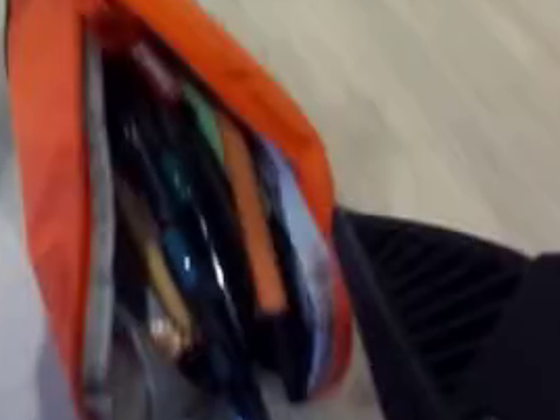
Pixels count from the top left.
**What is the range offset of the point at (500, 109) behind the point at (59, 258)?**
Along the depth axis, the point at (500, 109) lies beyond the point at (59, 258) by 8.2 centimeters.

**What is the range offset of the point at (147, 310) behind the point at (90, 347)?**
Along the depth axis, the point at (147, 310) lies beyond the point at (90, 347) by 5.8 centimeters.

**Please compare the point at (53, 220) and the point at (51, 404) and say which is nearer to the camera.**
For the point at (53, 220) versus the point at (51, 404), closer to the camera is the point at (53, 220).

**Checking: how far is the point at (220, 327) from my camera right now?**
The point at (220, 327) is at a depth of 29.2 centimeters.

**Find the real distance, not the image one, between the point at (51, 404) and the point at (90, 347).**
The Euclidean distance from the point at (51, 404) to the point at (90, 347) measures 9.7 centimeters.

